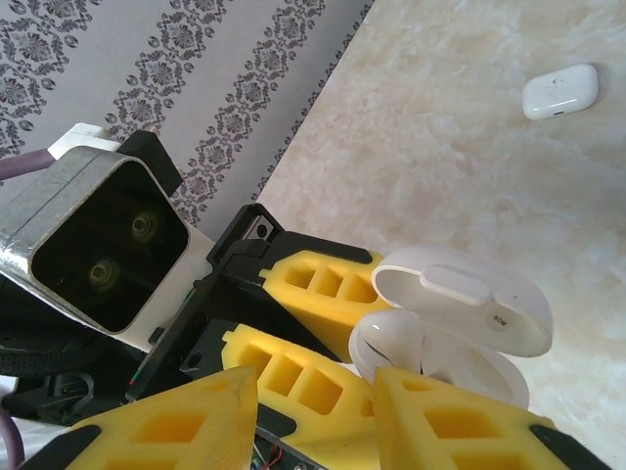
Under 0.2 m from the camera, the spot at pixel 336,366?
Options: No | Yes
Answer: Yes
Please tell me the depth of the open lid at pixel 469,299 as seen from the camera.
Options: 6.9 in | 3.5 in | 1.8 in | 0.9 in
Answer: 3.5 in
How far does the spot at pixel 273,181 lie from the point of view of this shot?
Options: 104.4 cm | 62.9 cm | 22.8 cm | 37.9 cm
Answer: 62.9 cm
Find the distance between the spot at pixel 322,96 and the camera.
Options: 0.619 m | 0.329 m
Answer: 0.619 m
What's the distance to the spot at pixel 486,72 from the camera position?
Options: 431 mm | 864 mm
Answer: 431 mm
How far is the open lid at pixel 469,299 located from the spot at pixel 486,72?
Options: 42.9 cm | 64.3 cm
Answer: 42.9 cm
